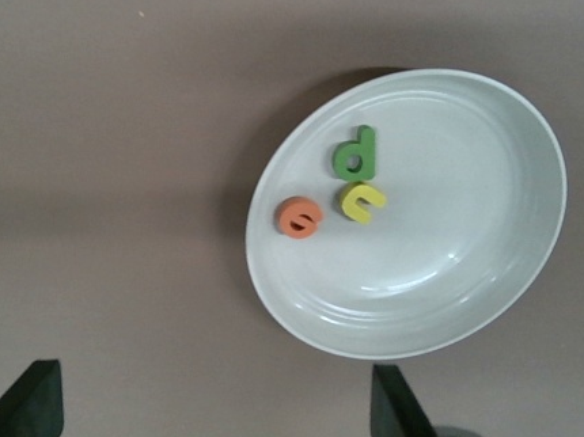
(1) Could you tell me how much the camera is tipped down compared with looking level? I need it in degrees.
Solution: 60
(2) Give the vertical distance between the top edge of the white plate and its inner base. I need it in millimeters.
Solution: 22
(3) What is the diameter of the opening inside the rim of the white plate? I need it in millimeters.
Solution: 191
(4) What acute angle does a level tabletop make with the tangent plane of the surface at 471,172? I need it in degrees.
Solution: 3
